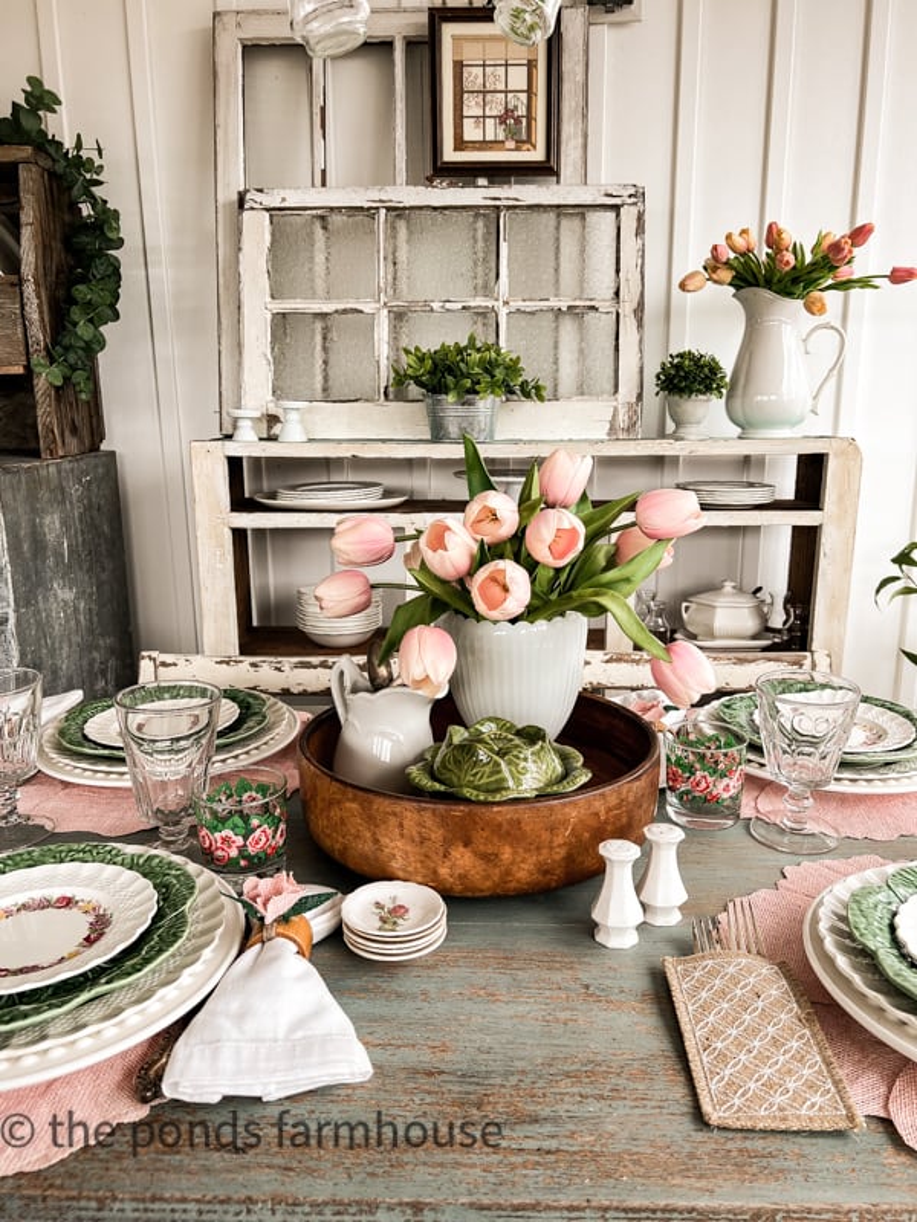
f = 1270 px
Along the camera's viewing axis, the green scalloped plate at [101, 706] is 145.5 centimetres out.
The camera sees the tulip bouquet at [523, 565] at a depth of 116.8 centimetres.
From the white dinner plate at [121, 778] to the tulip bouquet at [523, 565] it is 46.4 centimetres.
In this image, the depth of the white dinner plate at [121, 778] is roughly 127.5 centimetres.
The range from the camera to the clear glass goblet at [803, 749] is 115.5 centimetres.
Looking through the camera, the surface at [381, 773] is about 113.1 centimetres away.
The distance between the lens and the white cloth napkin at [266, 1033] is 87.0 centimetres.
